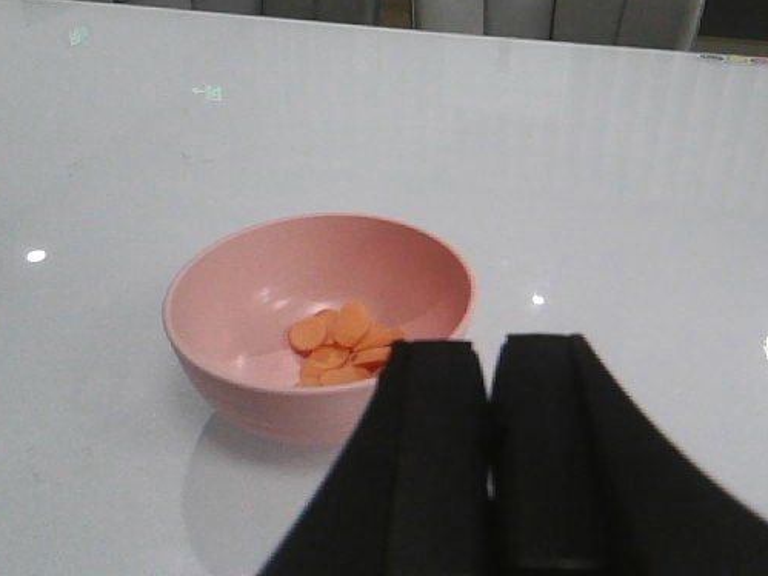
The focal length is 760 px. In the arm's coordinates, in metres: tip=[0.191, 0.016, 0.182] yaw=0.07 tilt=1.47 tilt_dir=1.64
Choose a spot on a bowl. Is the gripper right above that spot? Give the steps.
Bowl: at (234, 302)
Spot straight below the gripper: (490, 396)
Offset right in the picture ≈ -0.117 m
Offset up in the picture ≈ 0.214 m
Picture right, in the arm's axes = (cos(yaw), sin(yaw)) = (cos(0.07), sin(0.07)) = (0.998, 0.070)
Picture up, in the arm's axes = (-sin(yaw), cos(yaw)) = (-0.070, 0.998)
Move = offset right * picture right + offset up * picture up = -0.117 * (0.998, 0.070) + 0.214 * (-0.070, 0.998) = (-0.132, 0.205) m
Goal = tip + move = (0.191, 0.016) + (-0.132, 0.205) = (0.059, 0.221) m
Distance to move = sqrt((-0.132)^2 + 0.205^2) = 0.244 m
Lined up (within 0.02 m)? 0.244 >= 0.02, so no
